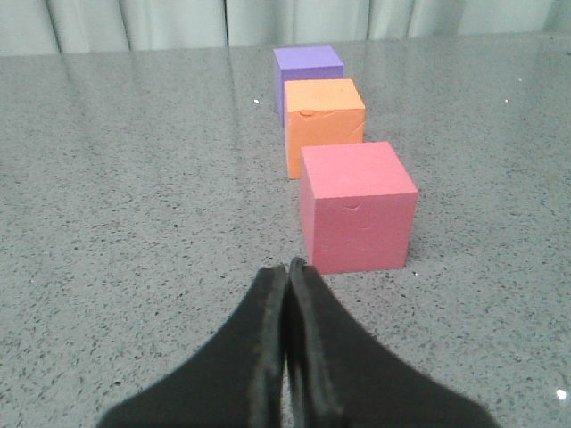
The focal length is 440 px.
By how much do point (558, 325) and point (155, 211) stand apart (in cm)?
26.9

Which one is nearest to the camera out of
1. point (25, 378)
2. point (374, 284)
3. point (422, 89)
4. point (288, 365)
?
point (288, 365)

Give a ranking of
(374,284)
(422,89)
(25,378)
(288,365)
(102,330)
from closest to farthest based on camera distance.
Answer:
(288,365) → (25,378) → (102,330) → (374,284) → (422,89)

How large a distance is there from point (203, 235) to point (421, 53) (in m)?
0.461

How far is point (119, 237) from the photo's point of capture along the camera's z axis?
0.307m

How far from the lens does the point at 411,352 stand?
0.751ft

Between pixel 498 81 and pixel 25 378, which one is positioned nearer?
pixel 25 378

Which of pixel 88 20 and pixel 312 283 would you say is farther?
pixel 88 20

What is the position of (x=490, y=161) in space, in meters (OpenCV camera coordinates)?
(0.176, -0.028, 0.381)

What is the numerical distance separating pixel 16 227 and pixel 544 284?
0.356 metres

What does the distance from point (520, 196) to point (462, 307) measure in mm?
133

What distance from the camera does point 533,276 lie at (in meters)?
0.270

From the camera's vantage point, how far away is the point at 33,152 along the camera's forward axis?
408 mm

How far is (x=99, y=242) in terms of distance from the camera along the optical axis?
0.996ft

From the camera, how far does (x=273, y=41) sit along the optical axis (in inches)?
26.34

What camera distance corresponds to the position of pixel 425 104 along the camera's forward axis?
0.482m

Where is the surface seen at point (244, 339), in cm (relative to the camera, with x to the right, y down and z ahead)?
(-0.8, 2.7, 8.0)

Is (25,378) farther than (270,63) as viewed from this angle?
No

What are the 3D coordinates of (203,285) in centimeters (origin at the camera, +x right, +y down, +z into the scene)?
(-5.1, 5.6, 26.9)

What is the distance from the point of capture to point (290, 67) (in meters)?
0.413

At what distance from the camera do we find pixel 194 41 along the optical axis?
25.50 inches

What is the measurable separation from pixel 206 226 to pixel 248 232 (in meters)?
0.031

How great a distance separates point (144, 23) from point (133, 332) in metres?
0.515
